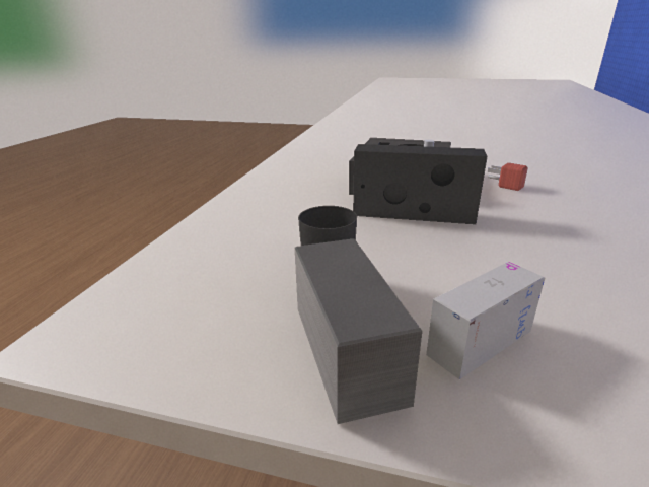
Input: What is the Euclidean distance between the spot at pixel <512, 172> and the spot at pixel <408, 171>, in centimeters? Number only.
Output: 18.7
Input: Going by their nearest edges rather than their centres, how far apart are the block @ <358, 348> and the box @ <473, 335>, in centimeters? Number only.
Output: 2.7
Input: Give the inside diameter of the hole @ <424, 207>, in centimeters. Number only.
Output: 1.3
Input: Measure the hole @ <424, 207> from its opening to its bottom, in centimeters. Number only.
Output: 0.9
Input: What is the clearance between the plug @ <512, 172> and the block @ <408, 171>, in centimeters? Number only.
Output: 10.8
